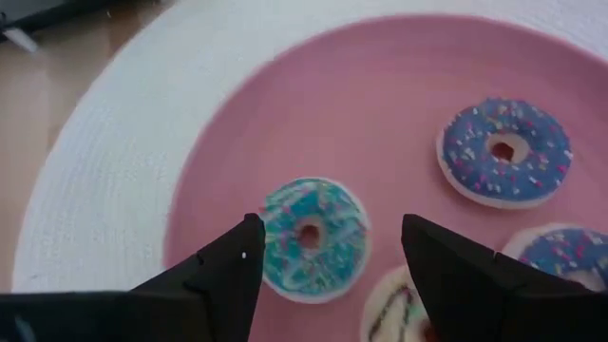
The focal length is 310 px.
1. If I exchange the positions of the teal donut at x=311, y=236 and the purple donut at x=505, y=153, which way does the purple donut at x=505, y=153 travel in this photo, left or right?
left
2. Scanning the image column by column from left to right, which do you reach first, the purple donut at x=505, y=153 or the teal donut at x=311, y=236?
the teal donut
